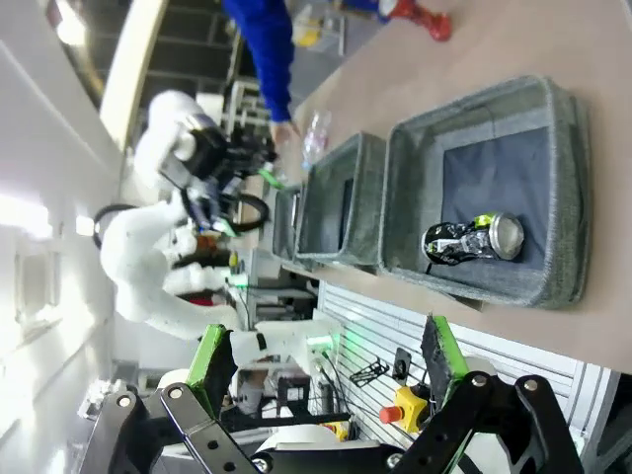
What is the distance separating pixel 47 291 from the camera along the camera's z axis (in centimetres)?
262.7

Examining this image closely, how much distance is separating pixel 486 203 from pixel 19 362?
9.879 feet

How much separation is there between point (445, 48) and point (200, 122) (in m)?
0.415

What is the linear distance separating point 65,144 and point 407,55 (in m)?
3.571

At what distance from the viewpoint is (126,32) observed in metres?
4.808

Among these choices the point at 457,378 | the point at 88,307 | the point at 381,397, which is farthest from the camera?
the point at 88,307

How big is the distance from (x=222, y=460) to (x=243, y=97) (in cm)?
563.5

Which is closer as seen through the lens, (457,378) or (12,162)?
(457,378)

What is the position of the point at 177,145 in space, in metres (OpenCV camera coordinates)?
(-0.205, -0.145, 0.490)

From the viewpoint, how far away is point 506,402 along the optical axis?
0.090m

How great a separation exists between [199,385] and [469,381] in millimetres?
83

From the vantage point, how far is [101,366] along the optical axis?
4029 mm

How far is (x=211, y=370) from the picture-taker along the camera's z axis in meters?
0.114

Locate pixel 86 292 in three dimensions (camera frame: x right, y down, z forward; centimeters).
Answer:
(-280.6, 58.6, 375.2)

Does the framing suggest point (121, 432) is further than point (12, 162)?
No

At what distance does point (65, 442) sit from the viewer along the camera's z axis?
2424 mm

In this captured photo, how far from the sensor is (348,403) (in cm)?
99.2

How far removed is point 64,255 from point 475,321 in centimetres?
386.8

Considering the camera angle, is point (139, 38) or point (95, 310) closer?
point (95, 310)

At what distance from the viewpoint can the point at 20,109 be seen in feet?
6.044

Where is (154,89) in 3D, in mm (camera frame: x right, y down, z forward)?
(-2806, -2681, 5412)

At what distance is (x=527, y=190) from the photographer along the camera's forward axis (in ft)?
1.178

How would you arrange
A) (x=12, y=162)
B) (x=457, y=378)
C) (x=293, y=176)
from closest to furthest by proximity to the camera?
(x=457, y=378)
(x=293, y=176)
(x=12, y=162)
